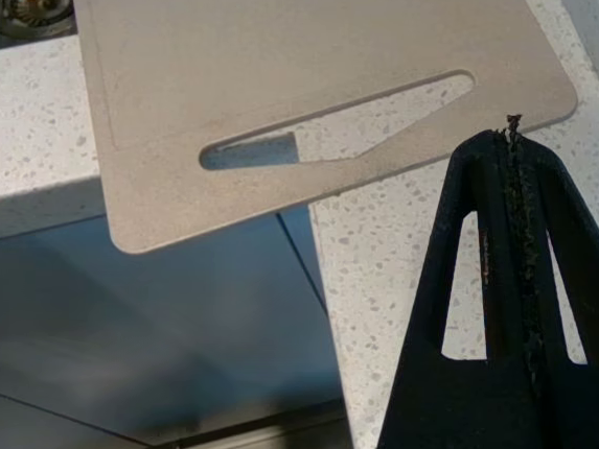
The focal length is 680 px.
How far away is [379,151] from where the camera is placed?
347mm

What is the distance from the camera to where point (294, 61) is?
0.38 m

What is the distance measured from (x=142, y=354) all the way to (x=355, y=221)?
43.7cm

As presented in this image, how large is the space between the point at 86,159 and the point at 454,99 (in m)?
0.20

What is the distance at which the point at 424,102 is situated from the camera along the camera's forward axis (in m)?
0.36

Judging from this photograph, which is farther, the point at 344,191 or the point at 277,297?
the point at 277,297

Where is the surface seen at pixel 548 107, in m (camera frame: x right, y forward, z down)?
(0.132, 0.337, -0.063)

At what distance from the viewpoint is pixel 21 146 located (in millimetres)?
396

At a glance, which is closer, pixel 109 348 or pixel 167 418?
pixel 109 348

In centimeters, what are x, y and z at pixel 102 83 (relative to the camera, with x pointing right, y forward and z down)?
(-10.6, 39.9, -8.0)

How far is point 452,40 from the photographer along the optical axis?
1.205 feet

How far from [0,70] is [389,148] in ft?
0.77

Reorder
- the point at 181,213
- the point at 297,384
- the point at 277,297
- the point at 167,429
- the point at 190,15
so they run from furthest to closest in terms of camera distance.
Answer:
the point at 167,429
the point at 297,384
the point at 277,297
the point at 190,15
the point at 181,213

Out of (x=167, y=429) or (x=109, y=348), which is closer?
(x=109, y=348)

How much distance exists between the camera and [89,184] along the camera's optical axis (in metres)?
0.38

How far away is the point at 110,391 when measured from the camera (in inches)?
32.13

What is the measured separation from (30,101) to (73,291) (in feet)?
0.59

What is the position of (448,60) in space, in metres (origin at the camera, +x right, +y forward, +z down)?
(0.084, 0.362, -0.092)

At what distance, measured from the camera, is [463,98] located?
13.80 inches

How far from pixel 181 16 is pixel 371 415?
255 mm

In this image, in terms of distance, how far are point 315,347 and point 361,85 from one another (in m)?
0.50

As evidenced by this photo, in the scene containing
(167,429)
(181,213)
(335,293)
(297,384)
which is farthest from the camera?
(167,429)

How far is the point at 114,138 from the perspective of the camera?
1.254 feet
